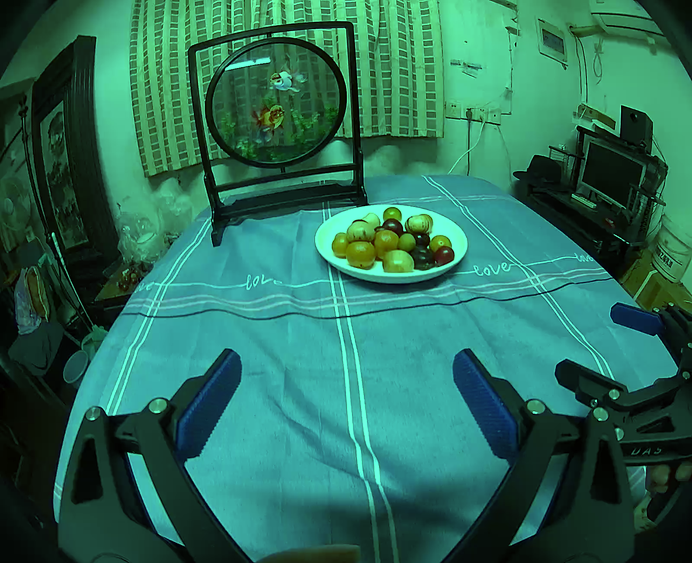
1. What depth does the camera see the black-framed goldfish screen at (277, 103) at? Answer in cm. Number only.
45.9
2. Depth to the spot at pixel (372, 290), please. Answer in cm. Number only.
37.5
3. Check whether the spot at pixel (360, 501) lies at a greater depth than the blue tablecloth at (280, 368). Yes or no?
no
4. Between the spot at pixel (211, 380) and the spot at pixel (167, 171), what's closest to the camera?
spot at pixel (211, 380)
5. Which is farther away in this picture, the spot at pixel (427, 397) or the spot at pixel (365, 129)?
spot at pixel (365, 129)
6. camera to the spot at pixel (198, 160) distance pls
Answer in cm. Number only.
102.7
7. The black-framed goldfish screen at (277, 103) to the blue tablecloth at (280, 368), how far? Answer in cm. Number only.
50.0
